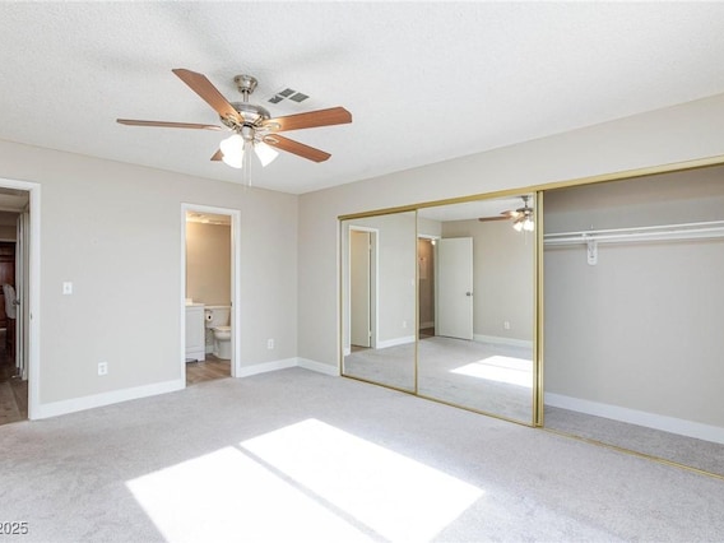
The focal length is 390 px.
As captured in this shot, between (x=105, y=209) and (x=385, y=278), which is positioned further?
(x=385, y=278)

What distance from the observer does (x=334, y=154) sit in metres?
3.79

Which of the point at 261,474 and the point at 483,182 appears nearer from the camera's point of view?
the point at 261,474

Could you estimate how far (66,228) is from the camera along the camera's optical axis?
368 centimetres

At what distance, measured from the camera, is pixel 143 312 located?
4179mm

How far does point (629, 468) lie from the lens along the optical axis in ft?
8.59

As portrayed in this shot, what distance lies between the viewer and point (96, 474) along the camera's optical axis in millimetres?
2527

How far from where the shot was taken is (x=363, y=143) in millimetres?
3461

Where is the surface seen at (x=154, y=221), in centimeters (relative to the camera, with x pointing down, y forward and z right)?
(-55, 426, -227)

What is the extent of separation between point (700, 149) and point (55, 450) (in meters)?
4.99

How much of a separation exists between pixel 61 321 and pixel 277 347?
2.45m

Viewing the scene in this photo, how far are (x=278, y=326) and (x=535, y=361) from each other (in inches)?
132

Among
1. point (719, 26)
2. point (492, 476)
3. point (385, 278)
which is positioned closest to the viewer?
point (719, 26)

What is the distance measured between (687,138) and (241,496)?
3.68 m

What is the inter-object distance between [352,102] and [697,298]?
3082 mm

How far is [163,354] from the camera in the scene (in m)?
4.32

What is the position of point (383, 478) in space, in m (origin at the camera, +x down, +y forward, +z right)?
(1.33, 2.50, 0.14)

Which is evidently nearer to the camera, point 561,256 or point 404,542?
point 404,542

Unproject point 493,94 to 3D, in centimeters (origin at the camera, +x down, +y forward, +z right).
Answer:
(-115, 252, 86)

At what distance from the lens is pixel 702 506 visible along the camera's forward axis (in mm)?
2192

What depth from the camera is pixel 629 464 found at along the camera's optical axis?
2670 millimetres

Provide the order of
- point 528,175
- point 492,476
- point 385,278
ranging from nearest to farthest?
1. point 492,476
2. point 528,175
3. point 385,278

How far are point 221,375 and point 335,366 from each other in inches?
58.3
